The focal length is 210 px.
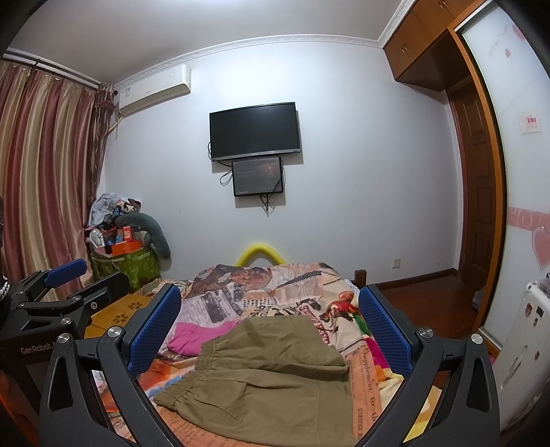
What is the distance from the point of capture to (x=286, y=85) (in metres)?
1.574

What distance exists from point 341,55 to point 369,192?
4.613ft

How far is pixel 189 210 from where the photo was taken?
1.816 m

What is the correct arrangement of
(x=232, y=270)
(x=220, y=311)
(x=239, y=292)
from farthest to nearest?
(x=232, y=270) → (x=239, y=292) → (x=220, y=311)

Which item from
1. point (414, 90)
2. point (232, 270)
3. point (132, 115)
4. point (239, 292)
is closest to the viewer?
point (239, 292)

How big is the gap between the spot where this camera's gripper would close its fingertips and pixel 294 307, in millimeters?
717

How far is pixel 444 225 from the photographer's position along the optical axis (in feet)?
5.383

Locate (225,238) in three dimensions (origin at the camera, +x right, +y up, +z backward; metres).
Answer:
(-0.380, -0.083, -1.825)

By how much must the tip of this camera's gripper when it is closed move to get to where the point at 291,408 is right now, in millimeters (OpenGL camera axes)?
(41, -300, -164)

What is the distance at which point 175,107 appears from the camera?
168.0 cm

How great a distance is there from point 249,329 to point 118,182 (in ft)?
7.115

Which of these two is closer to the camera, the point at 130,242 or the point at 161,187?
the point at 130,242

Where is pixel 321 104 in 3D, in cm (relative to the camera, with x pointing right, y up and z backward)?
(45.4, 108.5, -157.9)

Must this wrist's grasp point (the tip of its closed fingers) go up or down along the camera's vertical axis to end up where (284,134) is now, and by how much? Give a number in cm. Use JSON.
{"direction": "up", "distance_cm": 79.6}

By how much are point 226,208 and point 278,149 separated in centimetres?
66.3

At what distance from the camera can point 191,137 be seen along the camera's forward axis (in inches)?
67.55

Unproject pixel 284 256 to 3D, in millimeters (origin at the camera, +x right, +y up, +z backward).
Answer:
(129, -231, -1807)

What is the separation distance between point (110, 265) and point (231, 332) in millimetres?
1515

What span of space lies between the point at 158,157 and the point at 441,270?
3.160 m

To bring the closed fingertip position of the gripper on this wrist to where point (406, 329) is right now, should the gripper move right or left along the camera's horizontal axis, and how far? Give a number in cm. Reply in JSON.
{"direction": "right", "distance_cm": 5.8}

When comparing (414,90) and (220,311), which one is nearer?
(220,311)

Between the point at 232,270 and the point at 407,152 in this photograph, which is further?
the point at 407,152

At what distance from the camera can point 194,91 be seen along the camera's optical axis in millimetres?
1641

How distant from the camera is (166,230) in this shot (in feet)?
6.103

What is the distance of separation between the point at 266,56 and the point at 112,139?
1880 millimetres

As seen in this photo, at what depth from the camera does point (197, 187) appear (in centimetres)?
177.9

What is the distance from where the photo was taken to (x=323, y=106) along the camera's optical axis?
1.581 meters
